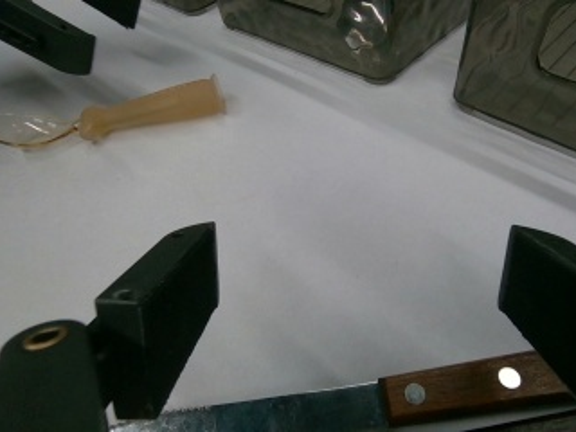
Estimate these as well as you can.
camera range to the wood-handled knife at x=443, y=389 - 4 inches
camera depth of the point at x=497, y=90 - 7 inches
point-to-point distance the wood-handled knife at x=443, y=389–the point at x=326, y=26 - 8 inches
